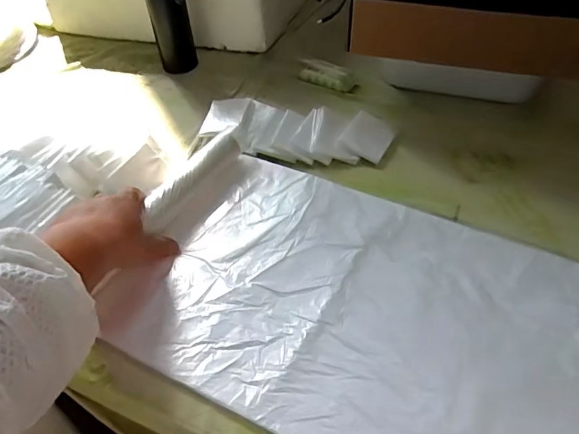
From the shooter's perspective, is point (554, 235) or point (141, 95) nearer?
point (554, 235)

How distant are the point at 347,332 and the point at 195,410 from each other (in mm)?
164

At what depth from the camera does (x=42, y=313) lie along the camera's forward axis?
1.068ft

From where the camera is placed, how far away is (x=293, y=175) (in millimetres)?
618

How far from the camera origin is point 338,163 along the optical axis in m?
0.643

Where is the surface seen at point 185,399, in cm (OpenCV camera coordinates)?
(-9.8, 17.2, 43.2)

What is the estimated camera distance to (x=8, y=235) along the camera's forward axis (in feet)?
1.130

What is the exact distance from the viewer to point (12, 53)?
35.56 inches

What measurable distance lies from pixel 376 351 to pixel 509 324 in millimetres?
138

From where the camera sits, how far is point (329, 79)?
762mm

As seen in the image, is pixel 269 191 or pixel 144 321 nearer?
pixel 144 321

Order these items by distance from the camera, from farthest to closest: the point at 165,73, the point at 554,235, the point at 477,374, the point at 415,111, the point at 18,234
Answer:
1. the point at 165,73
2. the point at 415,111
3. the point at 554,235
4. the point at 477,374
5. the point at 18,234

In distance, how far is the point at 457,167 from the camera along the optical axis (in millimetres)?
626

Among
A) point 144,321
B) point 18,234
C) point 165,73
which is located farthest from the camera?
point 165,73

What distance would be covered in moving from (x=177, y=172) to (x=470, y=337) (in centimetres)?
41.2

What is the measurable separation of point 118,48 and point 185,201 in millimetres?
499

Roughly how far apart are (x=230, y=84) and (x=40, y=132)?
0.306 meters

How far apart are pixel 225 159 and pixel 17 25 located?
65.5 centimetres

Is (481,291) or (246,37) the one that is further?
(246,37)

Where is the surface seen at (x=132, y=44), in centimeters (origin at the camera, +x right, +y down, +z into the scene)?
(-30.5, -33.5, 90.4)

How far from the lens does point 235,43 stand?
849mm

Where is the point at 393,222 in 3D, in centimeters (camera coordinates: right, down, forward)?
(12.5, 0.6, 55.9)

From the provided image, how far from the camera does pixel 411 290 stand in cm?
49.8
